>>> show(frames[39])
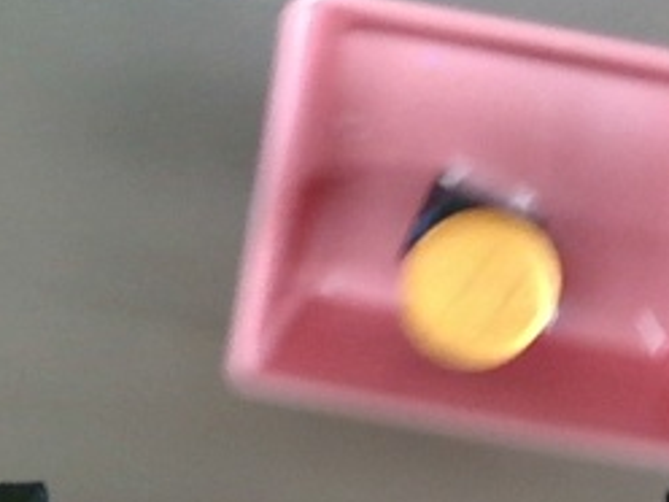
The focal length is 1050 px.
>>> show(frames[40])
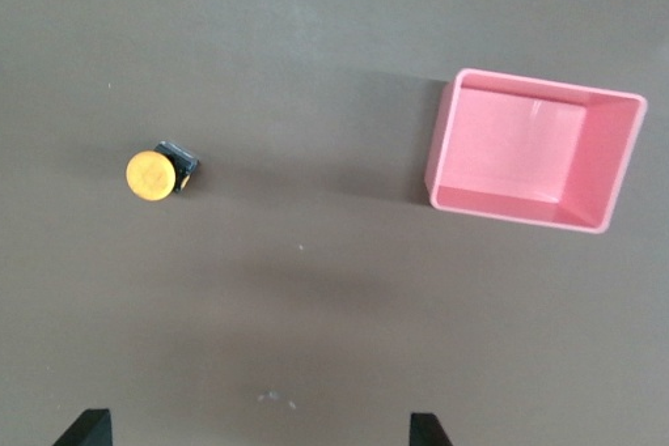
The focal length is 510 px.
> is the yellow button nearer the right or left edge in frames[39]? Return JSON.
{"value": "right"}
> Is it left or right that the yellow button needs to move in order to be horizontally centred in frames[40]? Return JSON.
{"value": "right"}
